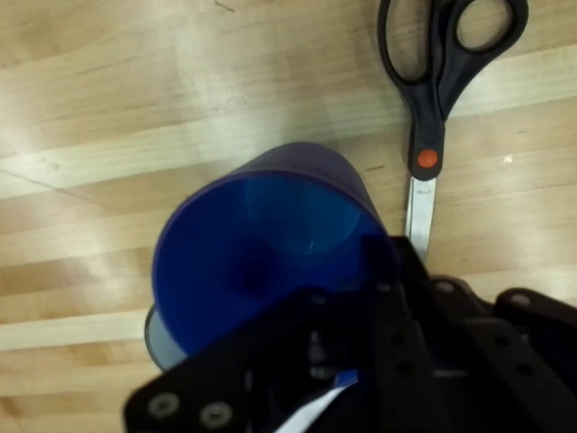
the spot at x=0, y=167 vs the spot at x=182, y=34, which is further away
spot at x=0, y=167

which is deeper the spot at x=551, y=285 or the spot at x=402, y=322
spot at x=551, y=285

How far does the spot at x=55, y=141 lie from the point of view of this shot? Use cm. Roughly is fine.
30

How much distance separates the camera from the spot at x=478, y=45? Use cm. Roughly is fine.
23

What's the camera depth reading for the spot at x=114, y=155? Use cm. Roughly is fine.
29

